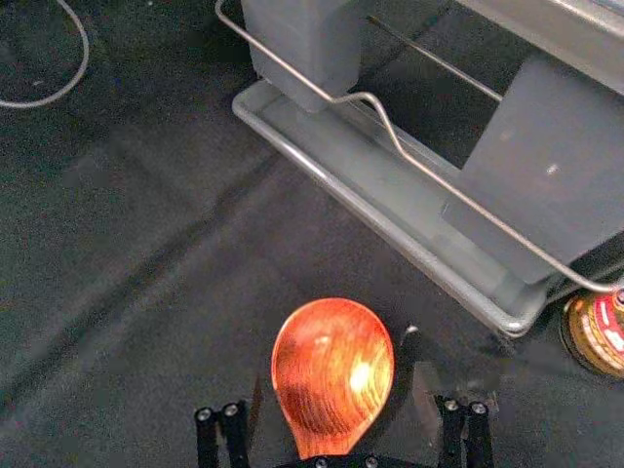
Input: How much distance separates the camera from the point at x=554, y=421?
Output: 8.0 inches
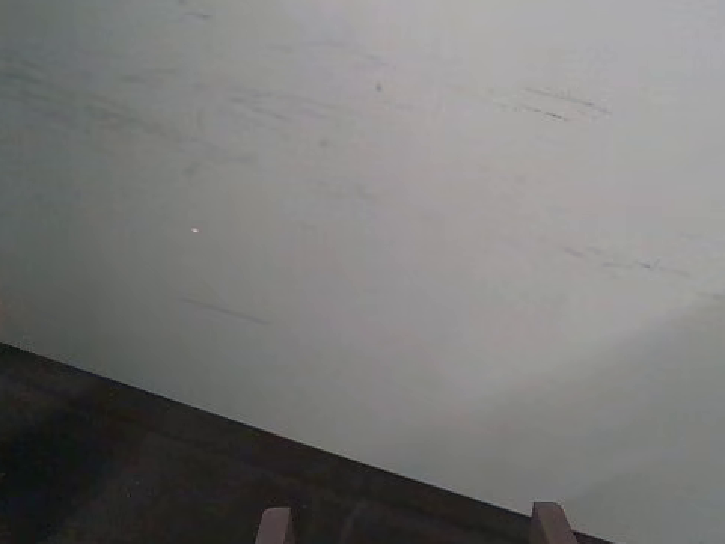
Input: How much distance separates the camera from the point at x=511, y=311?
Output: 25.8 inches
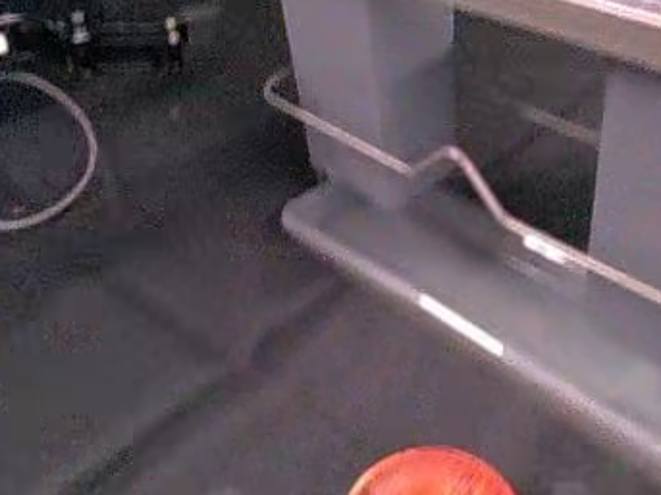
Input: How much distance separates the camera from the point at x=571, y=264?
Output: 12.9 inches
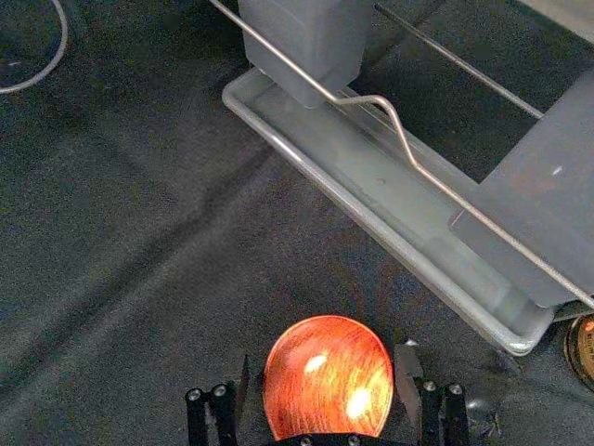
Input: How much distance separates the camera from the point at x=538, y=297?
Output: 6.3 inches
